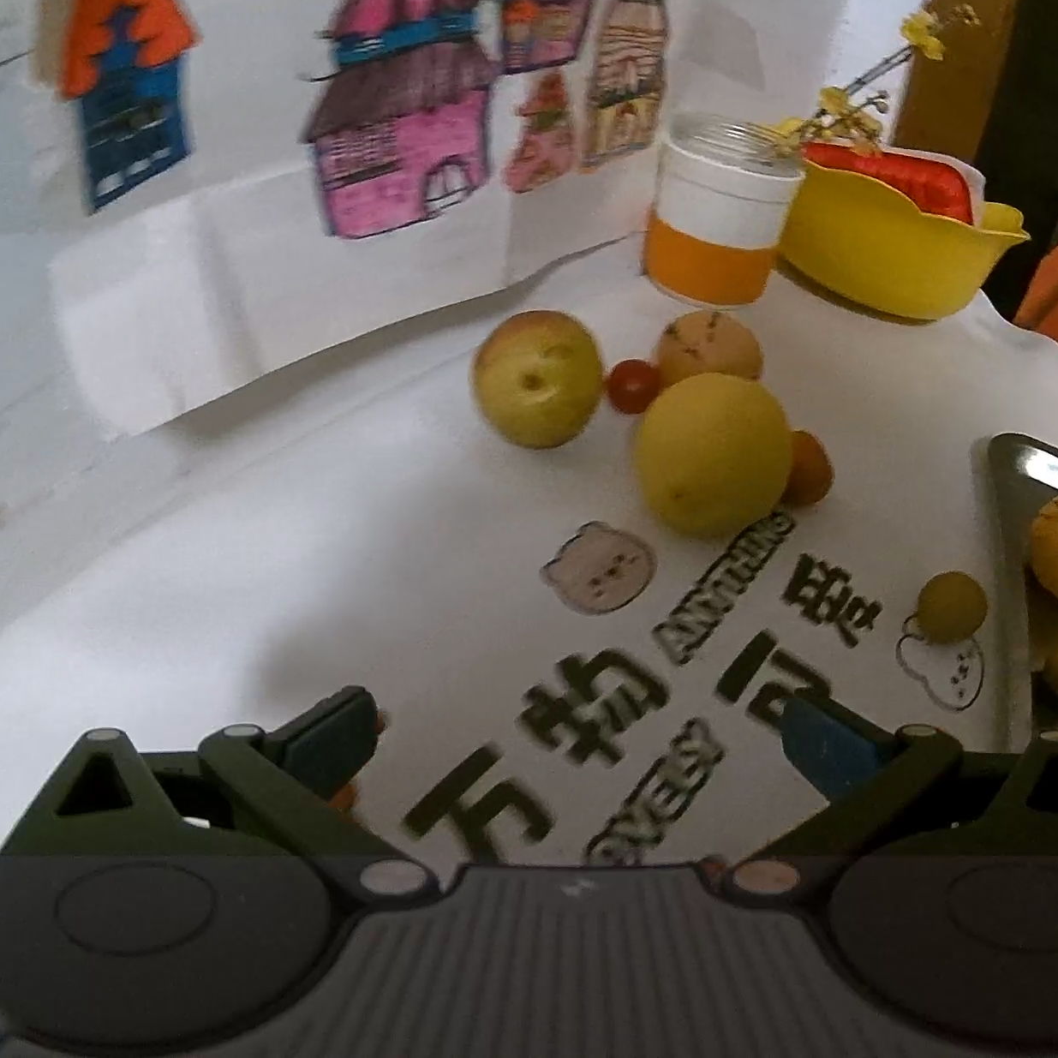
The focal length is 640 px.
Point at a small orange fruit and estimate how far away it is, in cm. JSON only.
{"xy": [811, 467], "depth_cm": 23.7}
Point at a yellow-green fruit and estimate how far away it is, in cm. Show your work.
Position in the image: (537, 377)
Opposite edges: (487, 423), (592, 337)
Size in pixels = √((592 - 487)² + (423 - 337)²) = 136 px
Physical size ≈ 5.1 cm
Distance = focal length × physical size / size in pixels = 640 × 5.1 / 136 = 24.0 cm
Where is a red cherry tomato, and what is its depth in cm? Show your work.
Position in the image: (632, 385)
Opposite edges: (612, 405), (652, 365)
Size in pixels = √((652 - 612)² + (405 - 365)²) = 57 px
Physical size ≈ 2.5 cm
Distance = focal length × physical size / size in pixels = 640 × 2.5 / 57 = 28.1 cm
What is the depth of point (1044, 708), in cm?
19.4
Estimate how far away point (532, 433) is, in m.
0.234
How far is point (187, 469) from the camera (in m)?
0.207
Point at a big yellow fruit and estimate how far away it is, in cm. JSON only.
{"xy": [711, 453], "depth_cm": 20.2}
